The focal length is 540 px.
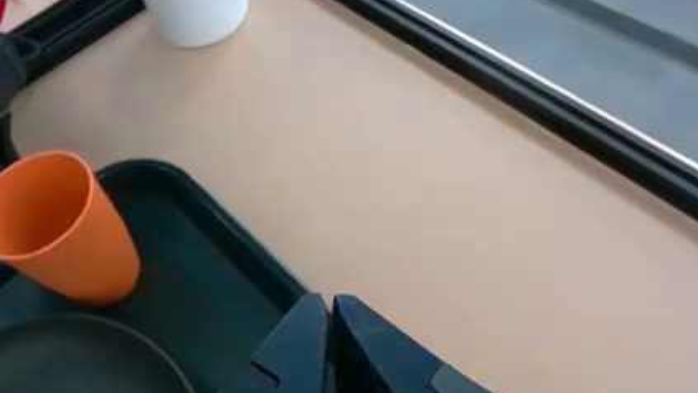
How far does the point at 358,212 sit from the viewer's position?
421 millimetres

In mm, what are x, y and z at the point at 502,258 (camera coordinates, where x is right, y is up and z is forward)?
(105, -44, 380)

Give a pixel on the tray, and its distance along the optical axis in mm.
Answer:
[241,261], 398 mm

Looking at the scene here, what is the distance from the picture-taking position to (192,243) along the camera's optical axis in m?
0.419

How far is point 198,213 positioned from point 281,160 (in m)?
0.088

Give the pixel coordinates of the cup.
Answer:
(60, 227)

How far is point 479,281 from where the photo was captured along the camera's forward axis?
1.216 feet

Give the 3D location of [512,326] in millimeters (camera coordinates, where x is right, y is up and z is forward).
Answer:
(103, -83, 348)

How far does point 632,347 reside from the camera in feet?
1.083

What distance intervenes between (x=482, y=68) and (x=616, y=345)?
0.251 m

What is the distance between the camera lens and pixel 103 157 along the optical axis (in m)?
0.499

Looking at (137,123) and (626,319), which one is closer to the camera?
(626,319)

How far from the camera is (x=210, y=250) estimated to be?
0.413 meters

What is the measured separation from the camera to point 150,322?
37.8cm

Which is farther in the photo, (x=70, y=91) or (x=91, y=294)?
(x=70, y=91)

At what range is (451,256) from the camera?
0.386 meters

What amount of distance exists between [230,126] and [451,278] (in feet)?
0.833

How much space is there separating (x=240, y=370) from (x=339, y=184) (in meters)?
0.171
